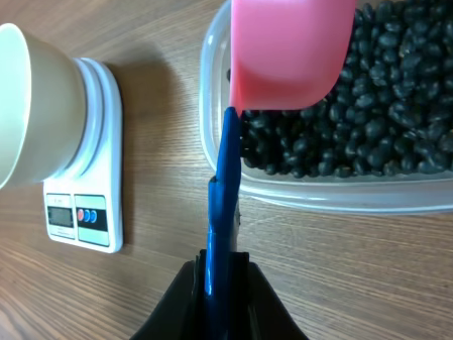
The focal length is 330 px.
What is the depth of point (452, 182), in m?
0.12
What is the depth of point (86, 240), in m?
0.37
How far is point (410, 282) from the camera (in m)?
0.18
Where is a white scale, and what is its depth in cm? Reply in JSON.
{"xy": [83, 212], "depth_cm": 36.8}
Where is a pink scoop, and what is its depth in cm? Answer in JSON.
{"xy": [292, 20], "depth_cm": 10.1}
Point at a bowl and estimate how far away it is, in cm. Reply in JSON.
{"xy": [34, 113], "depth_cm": 27.6}
